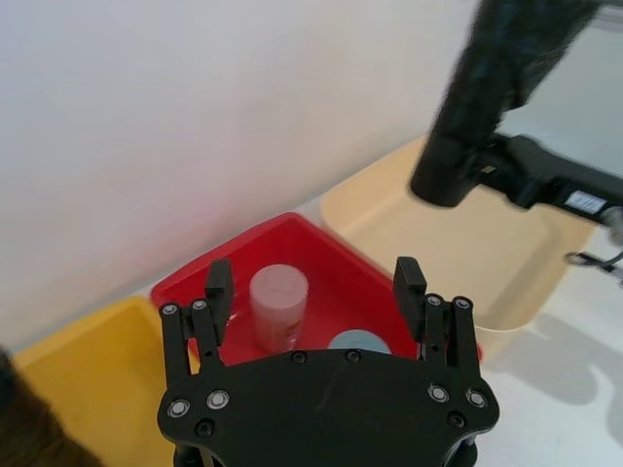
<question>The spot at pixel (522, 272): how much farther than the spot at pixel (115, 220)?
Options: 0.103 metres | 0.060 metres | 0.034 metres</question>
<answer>0.103 metres</answer>
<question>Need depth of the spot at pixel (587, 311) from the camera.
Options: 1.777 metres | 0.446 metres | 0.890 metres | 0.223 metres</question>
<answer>0.446 metres</answer>
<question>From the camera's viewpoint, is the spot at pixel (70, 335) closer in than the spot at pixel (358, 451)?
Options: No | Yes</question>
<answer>No</answer>
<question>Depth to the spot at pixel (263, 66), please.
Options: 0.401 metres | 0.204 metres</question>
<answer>0.401 metres</answer>
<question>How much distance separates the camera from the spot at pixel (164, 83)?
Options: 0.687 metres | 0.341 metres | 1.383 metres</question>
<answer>0.341 metres</answer>
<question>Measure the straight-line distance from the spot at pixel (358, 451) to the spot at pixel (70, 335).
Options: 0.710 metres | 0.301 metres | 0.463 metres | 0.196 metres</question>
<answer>0.301 metres</answer>
